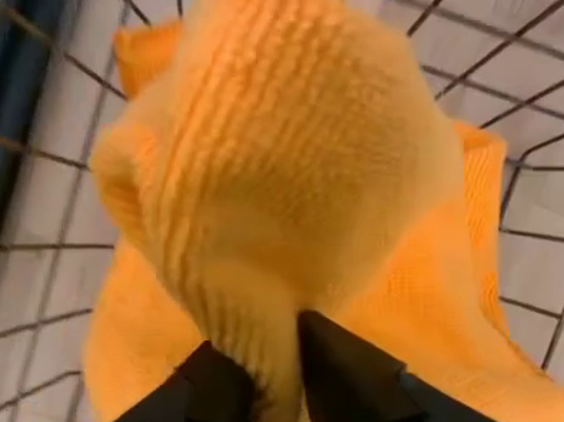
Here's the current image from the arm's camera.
For the hand to aim right at the orange-yellow towel at (299, 189), up or down according to its camera? Use a full sentence.
In the gripper's camera frame, the direction toward the orange-yellow towel at (299, 189) is up.
